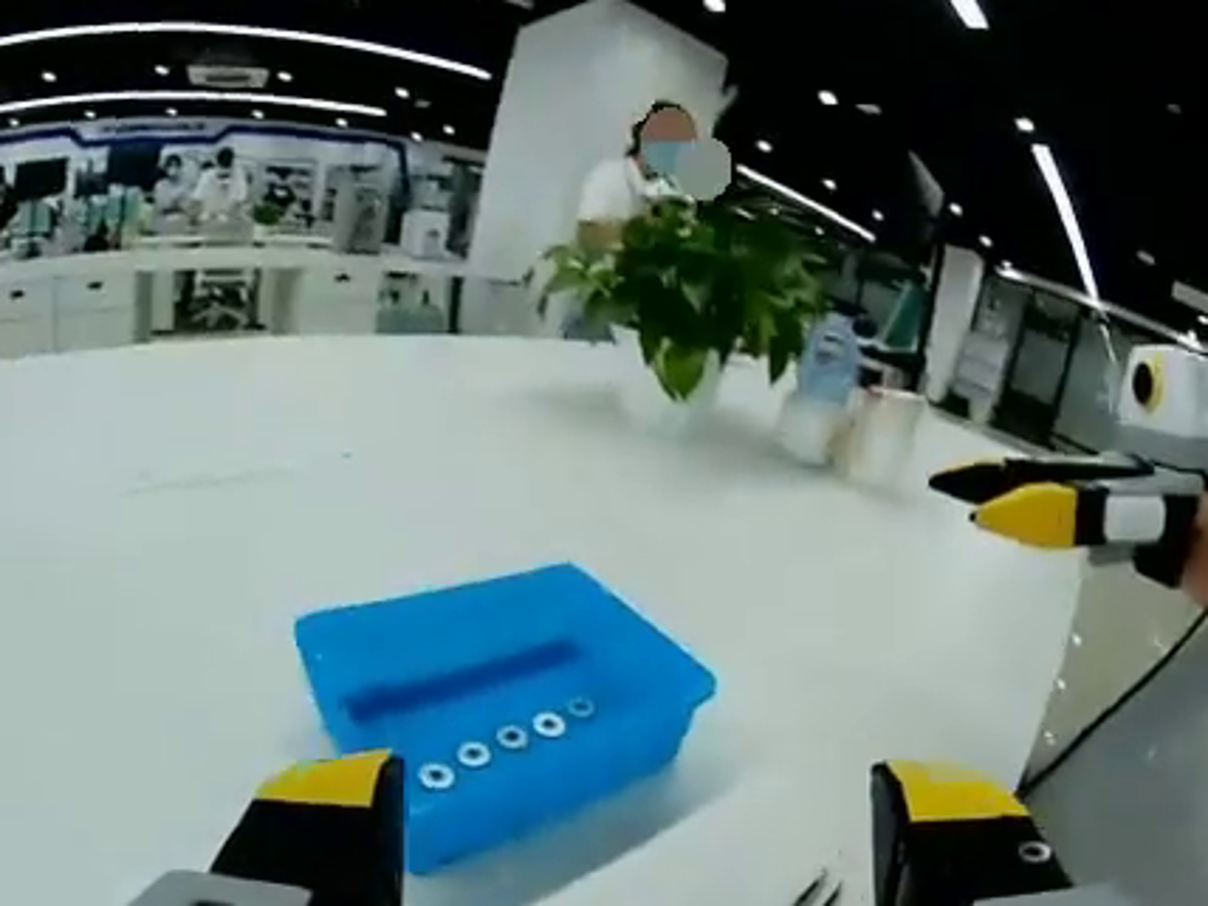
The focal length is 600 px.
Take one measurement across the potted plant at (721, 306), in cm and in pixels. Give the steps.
True size ≈ 28.2 cm
Edges: (625, 228), (790, 362)
Apparent size = √((790 − 625)² + (362 − 228)²) = 213 px
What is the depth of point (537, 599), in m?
0.326
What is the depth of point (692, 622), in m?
0.407
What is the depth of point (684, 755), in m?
0.287
